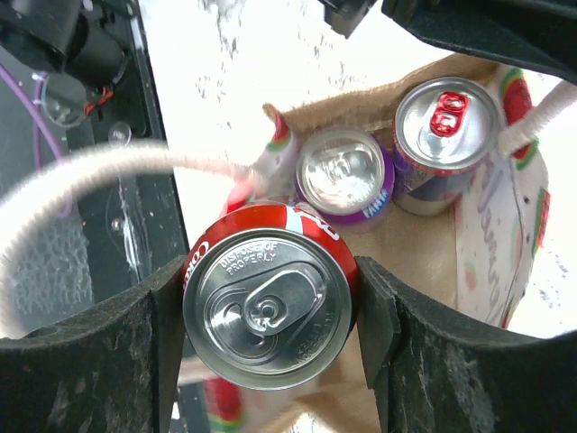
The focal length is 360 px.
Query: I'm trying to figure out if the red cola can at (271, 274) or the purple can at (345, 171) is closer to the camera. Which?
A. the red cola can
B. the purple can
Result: A
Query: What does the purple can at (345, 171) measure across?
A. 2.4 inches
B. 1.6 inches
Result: A
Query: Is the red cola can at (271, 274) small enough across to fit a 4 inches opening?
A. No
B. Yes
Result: B
